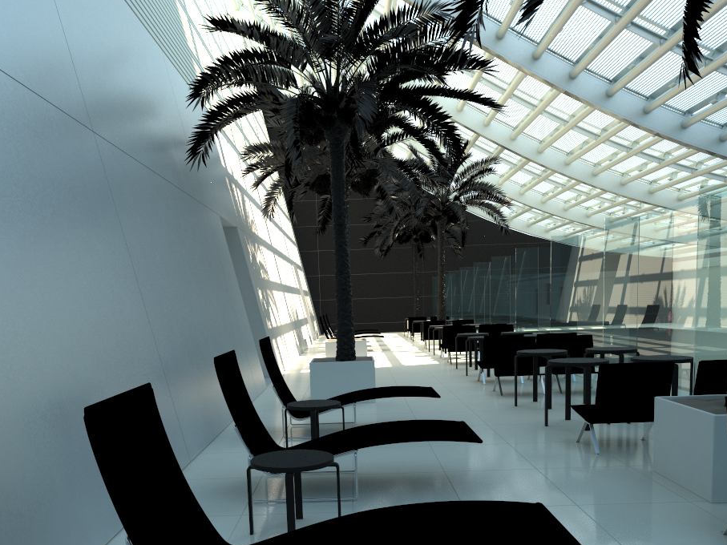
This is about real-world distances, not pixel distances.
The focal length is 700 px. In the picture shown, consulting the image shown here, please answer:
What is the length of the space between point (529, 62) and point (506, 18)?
1410mm

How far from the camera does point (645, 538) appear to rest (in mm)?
4186

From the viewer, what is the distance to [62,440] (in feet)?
13.8

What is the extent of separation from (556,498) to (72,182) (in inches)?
181

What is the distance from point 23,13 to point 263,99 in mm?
5176

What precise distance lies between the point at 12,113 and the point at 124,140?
9.40ft

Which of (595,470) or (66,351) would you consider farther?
(595,470)

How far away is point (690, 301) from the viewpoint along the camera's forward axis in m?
9.01

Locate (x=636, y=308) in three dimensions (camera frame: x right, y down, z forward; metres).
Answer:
(4.08, 0.56, 10.66)

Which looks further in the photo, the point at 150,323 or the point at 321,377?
the point at 321,377

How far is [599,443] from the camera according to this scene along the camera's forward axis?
708 cm

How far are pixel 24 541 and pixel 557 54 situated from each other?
54.8 feet

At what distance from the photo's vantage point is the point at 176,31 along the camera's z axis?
1425 cm

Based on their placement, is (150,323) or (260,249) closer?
(150,323)

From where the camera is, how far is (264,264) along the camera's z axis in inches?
728

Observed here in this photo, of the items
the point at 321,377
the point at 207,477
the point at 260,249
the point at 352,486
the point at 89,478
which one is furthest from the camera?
the point at 260,249

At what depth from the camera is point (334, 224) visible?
37.0 ft

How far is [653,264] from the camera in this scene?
10.2 m

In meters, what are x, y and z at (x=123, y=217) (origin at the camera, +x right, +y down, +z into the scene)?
(-2.35, -0.53, 6.99)

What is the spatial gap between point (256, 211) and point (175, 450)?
1421 cm

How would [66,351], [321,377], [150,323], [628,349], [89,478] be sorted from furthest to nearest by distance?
[321,377], [628,349], [150,323], [66,351], [89,478]

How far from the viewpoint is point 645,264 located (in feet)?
34.2

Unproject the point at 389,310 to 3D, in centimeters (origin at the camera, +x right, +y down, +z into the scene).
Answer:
(134, 195, 3583)
